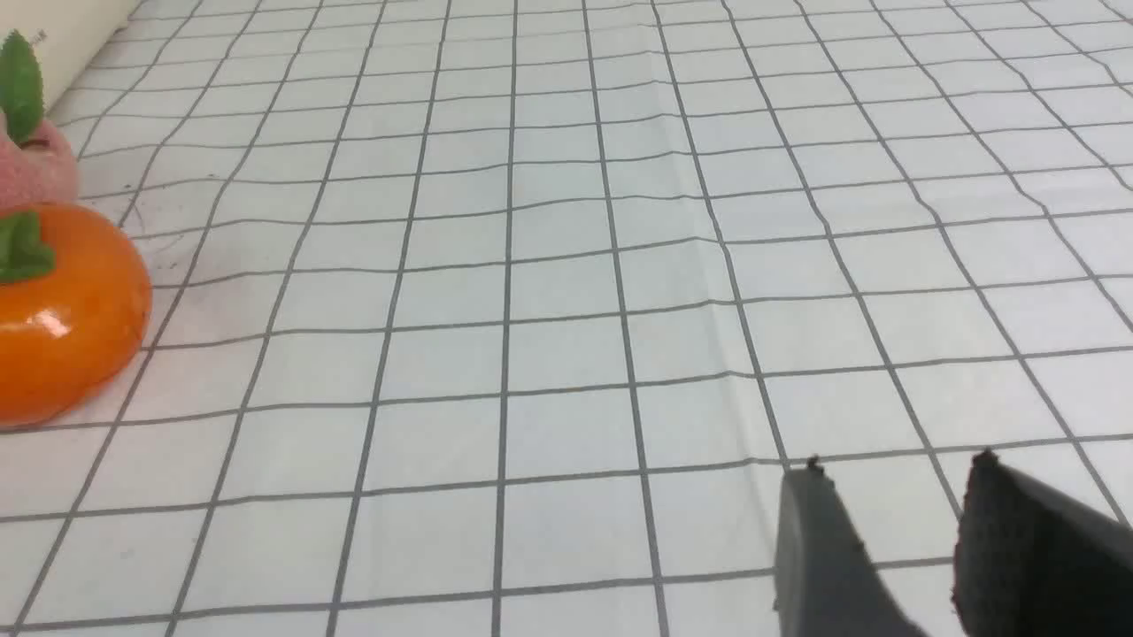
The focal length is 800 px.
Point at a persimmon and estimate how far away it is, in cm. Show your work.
Pixel: (73, 268)
Edge pixels: (75, 204), (75, 404)
Apparent size = 404 − 204 = 200 px
Real size ≈ 7.7 cm
Depth = focal length × real size / apparent size = 800 × 7.7 / 200 = 30.8 cm
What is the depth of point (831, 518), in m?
0.096
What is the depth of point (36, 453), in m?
0.290
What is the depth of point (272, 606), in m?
0.239
